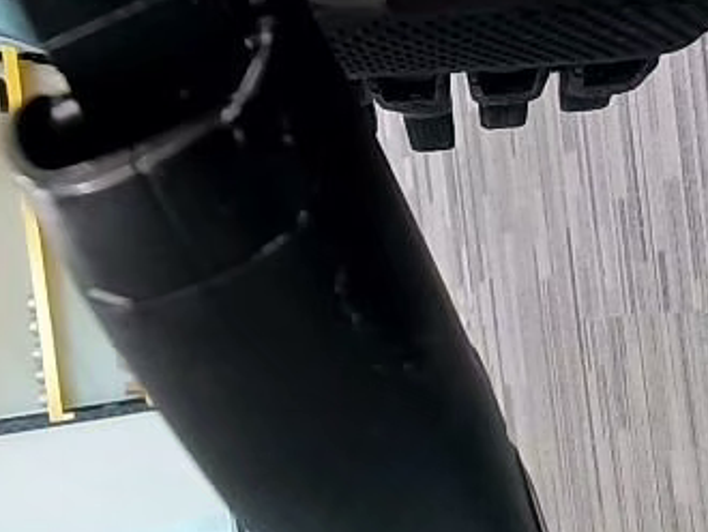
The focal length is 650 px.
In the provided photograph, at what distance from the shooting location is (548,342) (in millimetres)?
1135

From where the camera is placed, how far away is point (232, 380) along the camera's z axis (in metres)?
0.07

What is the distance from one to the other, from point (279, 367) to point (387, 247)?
1.7 centimetres

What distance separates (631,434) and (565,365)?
0.18 meters

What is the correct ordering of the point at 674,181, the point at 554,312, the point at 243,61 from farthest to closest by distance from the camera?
the point at 554,312
the point at 674,181
the point at 243,61

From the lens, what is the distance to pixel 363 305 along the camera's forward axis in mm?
71

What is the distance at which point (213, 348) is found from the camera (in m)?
0.07

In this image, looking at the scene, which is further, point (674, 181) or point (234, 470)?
point (674, 181)

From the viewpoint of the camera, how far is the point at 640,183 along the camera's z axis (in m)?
0.91

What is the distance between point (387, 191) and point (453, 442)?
33 millimetres

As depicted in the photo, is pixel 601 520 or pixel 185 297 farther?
pixel 601 520

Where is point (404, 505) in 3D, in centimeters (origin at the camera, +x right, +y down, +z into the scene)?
(0.6, 3.0, 8.1)

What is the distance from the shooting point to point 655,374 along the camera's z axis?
893mm

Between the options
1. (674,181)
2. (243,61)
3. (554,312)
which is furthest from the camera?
(554,312)

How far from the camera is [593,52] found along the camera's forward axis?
0.08 metres

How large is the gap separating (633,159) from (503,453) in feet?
3.06

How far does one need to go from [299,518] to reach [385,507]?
1.1 cm

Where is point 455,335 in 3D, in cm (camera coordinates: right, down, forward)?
(1.3, 0.9, 8.2)

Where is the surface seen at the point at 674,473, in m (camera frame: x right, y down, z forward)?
(0.454, 0.293, 0.866)

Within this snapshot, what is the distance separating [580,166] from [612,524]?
1.921ft

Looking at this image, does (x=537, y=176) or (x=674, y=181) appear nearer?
(x=674, y=181)

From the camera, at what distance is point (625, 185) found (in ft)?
3.08

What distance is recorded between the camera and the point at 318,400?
0.07 metres
